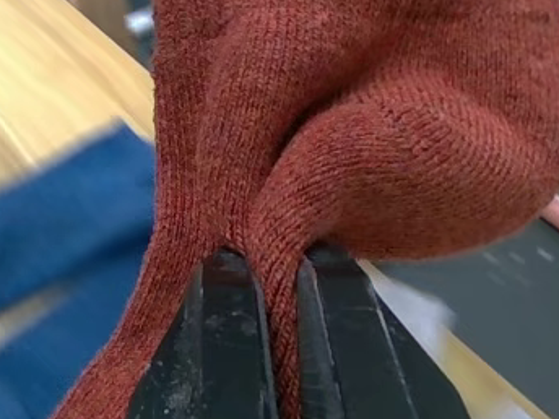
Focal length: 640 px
(1) Looking at this photo, what's the depth of the red sock at x=343, y=114?
Solution: Approximately 3.9 inches.
(2) Looking at this photo, what's the depth of the point at x=104, y=280?
Solution: Approximately 12.7 inches.
(3) Looking at this photo, what's the depth of the point at x=135, y=400?
Solution: Approximately 2.6 inches.
(4) Looking at this photo, what's the depth of the point at x=338, y=38?
Solution: Approximately 4.0 inches.
(5) Looking at this photo, what's the depth of the point at x=283, y=143?
Solution: Approximately 4.0 inches.
(6) Looking at this photo, what's the depth of the point at x=441, y=393?
Solution: Approximately 2.7 inches.
